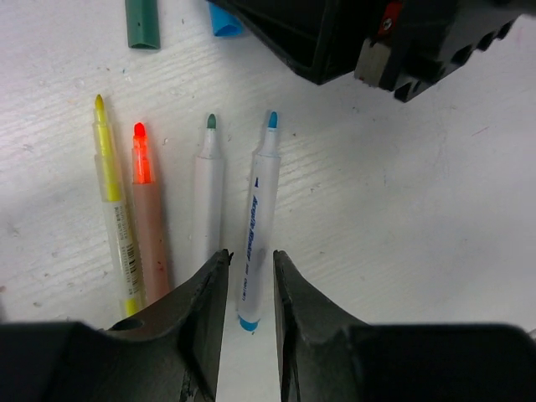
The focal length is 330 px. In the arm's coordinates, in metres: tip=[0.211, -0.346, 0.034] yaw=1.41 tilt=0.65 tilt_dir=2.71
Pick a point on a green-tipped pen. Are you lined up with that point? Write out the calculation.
Green-tipped pen: pixel (208, 193)
Going straight down, the gripper lands at: (249, 243)
Gap right in the picture ~ -0.020 m
Gap up in the picture ~ 0.027 m
Picture right, in the arm's axes = (cos(yaw), sin(yaw)) = (cos(1.41), sin(1.41)) = (0.160, 0.987)
Picture up, in the arm's axes = (-sin(yaw), cos(yaw)) = (-0.987, 0.160)
Move = gap right * picture right + gap up * picture up = -0.020 * (0.160, 0.987) + 0.027 * (-0.987, 0.160) = (-0.030, -0.015) m
Target = tip + move = (0.211, -0.346) + (-0.030, -0.015) = (0.181, -0.361) m
Length of the move = sqrt((-0.030)**2 + (-0.015)**2) = 0.034 m
Lined up (within 0.02 m)? 0.034 >= 0.02, so no
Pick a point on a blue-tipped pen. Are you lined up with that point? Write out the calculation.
Blue-tipped pen: pixel (258, 208)
Going straight down, the gripper lands at: (249, 243)
Gap right in the picture ~ 0.004 m
Gap up in the picture ~ 0.018 m
Picture right, in the arm's axes = (cos(yaw), sin(yaw)) = (cos(1.41), sin(1.41)) = (0.160, 0.987)
Picture up, in the arm's axes = (-sin(yaw), cos(yaw)) = (-0.987, 0.160)
Move = gap right * picture right + gap up * picture up = 0.004 * (0.160, 0.987) + 0.018 * (-0.987, 0.160) = (-0.017, 0.007) m
Target = tip + move = (0.211, -0.346) + (-0.017, 0.007) = (0.194, -0.339) m
Length of the move = sqrt((-0.017)**2 + 0.007**2) = 0.018 m
Lined up (within 0.02 m)? 0.018 < 0.02, so yes
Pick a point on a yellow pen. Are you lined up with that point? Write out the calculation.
Yellow pen: pixel (111, 201)
Going straight down, the gripper lands at: (249, 243)
Gap right in the picture ~ -0.062 m
Gap up in the picture ~ 0.025 m
Picture right, in the arm's axes = (cos(yaw), sin(yaw)) = (cos(1.41), sin(1.41)) = (0.160, 0.987)
Picture up, in the arm's axes = (-sin(yaw), cos(yaw)) = (-0.987, 0.160)
Move = gap right * picture right + gap up * picture up = -0.062 * (0.160, 0.987) + 0.025 * (-0.987, 0.160) = (-0.035, -0.057) m
Target = tip + move = (0.211, -0.346) + (-0.035, -0.057) = (0.176, -0.403) m
Length of the move = sqrt((-0.035)**2 + (-0.057)**2) = 0.067 m
Lined up (within 0.02 m)? 0.067 >= 0.02, so no
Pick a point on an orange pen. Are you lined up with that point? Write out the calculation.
Orange pen: pixel (147, 208)
Going straight down, the gripper lands at: (249, 243)
Gap right in the picture ~ -0.047 m
Gap up in the picture ~ 0.022 m
Picture right, in the arm's axes = (cos(yaw), sin(yaw)) = (cos(1.41), sin(1.41)) = (0.160, 0.987)
Picture up, in the arm's axes = (-sin(yaw), cos(yaw)) = (-0.987, 0.160)
Move = gap right * picture right + gap up * picture up = -0.047 * (0.160, 0.987) + 0.022 * (-0.987, 0.160) = (-0.029, -0.043) m
Target = tip + move = (0.211, -0.346) + (-0.029, -0.043) = (0.182, -0.389) m
Length of the move = sqrt((-0.029)**2 + (-0.043)**2) = 0.052 m
Lined up (within 0.02 m)? 0.052 >= 0.02, so no
